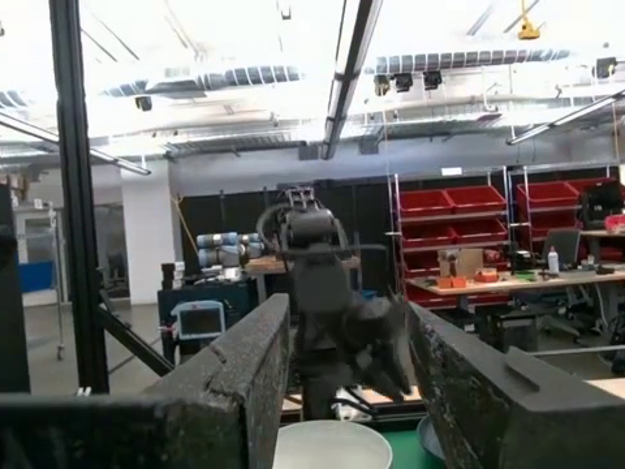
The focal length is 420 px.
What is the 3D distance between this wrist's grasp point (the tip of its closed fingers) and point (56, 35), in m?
0.695

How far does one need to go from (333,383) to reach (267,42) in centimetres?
346.4

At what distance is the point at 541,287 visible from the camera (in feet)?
8.765

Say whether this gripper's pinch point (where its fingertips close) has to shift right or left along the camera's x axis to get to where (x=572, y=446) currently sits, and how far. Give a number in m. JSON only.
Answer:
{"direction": "right", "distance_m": 0.022}

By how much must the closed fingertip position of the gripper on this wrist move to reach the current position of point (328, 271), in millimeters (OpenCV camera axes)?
(10, 23, 370)

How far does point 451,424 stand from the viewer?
8.1 centimetres

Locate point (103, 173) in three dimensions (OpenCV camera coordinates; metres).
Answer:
(-2.347, -0.679, 4.659)

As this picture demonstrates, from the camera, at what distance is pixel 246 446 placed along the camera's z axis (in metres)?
0.064

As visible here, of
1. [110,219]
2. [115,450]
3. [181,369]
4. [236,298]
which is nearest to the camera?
[115,450]

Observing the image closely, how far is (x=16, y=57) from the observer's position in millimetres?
3276

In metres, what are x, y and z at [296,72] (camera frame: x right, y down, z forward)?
(-0.140, -1.364, 3.552)

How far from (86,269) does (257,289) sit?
75.61 inches

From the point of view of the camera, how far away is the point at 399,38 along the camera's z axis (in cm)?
346.8

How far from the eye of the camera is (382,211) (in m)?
3.763

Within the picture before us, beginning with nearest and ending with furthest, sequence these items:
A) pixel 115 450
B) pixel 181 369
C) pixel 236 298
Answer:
1. pixel 115 450
2. pixel 181 369
3. pixel 236 298

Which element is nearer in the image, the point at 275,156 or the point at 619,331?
the point at 619,331

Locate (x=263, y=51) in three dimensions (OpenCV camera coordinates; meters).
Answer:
(-0.411, -1.526, 3.511)

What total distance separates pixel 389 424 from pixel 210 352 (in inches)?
25.63

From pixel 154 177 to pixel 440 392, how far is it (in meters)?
5.041

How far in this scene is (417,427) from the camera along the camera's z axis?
25.30 inches

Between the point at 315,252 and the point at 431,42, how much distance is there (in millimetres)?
3494

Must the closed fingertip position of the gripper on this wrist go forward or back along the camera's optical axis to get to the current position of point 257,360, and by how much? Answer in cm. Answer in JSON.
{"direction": "back", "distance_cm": 3.9}

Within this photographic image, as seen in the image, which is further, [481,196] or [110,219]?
[110,219]

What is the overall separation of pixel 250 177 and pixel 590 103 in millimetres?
3678

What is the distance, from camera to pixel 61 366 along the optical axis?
354.7 cm

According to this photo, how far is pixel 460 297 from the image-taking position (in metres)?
2.863

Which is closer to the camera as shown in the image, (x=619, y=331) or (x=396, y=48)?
(x=619, y=331)
